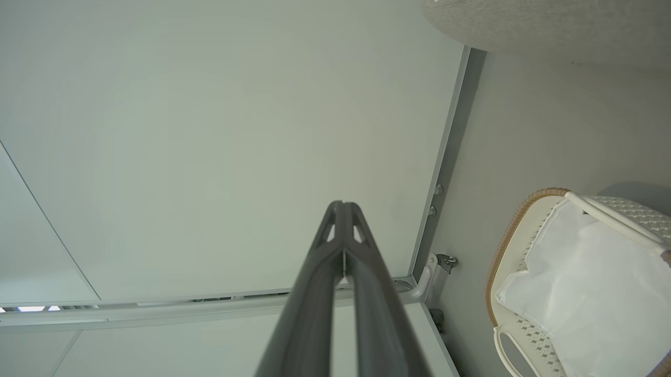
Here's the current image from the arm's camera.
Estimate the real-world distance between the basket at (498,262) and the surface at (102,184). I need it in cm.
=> 96.4 centimetres
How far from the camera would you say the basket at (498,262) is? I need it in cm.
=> 45.1 centimetres
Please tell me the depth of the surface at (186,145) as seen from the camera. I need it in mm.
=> 666 millimetres
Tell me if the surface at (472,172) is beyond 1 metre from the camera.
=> no
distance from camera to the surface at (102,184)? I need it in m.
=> 0.681 metres
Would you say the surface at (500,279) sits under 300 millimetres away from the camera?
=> no
